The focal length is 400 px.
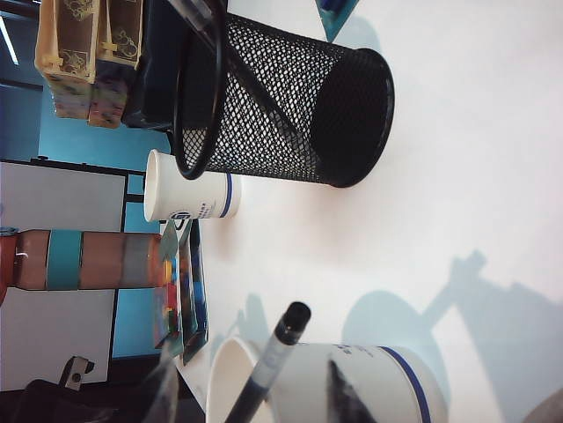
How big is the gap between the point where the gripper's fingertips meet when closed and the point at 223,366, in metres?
0.097

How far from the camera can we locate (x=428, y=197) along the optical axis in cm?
18.7

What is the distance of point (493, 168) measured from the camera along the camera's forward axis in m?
0.159

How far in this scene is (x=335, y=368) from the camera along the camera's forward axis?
155 millimetres

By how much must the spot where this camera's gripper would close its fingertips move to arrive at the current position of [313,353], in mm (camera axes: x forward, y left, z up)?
(67, -20, -21)

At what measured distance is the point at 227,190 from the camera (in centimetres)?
40.5

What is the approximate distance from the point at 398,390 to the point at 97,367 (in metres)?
2.496

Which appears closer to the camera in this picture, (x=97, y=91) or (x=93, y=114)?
(x=97, y=91)

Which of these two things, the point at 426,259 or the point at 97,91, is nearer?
the point at 426,259

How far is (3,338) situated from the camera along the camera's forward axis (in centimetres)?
204.5

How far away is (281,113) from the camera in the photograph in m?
0.197

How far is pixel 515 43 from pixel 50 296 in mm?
2486

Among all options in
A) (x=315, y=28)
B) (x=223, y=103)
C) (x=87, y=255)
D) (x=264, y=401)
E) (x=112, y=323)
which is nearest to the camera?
(x=264, y=401)

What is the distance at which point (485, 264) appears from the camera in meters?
0.159

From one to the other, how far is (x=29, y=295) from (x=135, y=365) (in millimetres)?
818

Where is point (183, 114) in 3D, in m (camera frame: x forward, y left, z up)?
(0.244, 0.063, 0.058)

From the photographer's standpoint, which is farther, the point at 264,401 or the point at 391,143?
the point at 391,143

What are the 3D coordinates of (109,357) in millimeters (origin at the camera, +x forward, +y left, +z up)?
(2290, 1008, -836)

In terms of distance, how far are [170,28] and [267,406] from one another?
45.2 centimetres

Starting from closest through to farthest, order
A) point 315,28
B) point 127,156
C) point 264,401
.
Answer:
1. point 264,401
2. point 315,28
3. point 127,156

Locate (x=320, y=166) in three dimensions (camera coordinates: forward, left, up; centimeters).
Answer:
(22.8, -1.9, 2.5)

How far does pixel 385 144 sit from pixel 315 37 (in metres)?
0.124

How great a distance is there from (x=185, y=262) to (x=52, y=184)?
2078 millimetres

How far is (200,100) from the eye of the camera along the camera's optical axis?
0.243m

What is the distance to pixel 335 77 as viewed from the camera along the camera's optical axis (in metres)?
0.205

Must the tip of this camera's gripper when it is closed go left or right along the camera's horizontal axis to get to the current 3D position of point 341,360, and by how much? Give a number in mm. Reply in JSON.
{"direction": "right", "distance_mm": 32}

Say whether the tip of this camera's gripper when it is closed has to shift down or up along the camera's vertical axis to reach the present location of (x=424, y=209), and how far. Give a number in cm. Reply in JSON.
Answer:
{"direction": "up", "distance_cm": 3.8}
